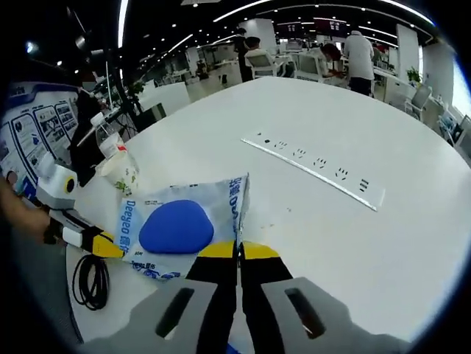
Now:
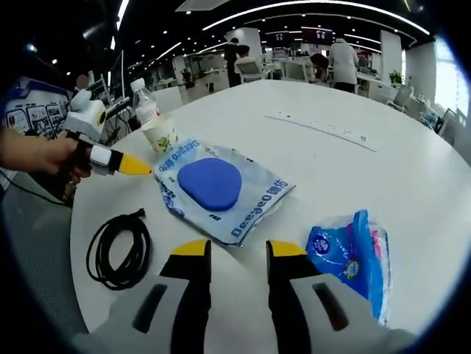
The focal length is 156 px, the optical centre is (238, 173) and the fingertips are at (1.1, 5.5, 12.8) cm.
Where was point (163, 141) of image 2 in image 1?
[119, 185]
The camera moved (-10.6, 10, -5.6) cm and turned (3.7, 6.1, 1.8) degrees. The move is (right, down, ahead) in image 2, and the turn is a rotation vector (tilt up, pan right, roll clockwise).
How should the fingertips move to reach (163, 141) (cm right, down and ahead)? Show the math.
In image 1: (119, 185)
Lens distortion: too large to triangulate
Depth by eye ≈ 26.0 cm
Right of the camera ≈ -13.9 cm
Down from the camera ≈ -5.9 cm
Offset = (right, down, depth) − fingertips = (-13.9, -5.9, 26.0) − (1.1, 5.5, 12.8) = (-15.0, -11.4, 13.2) cm
Between the fingers? no
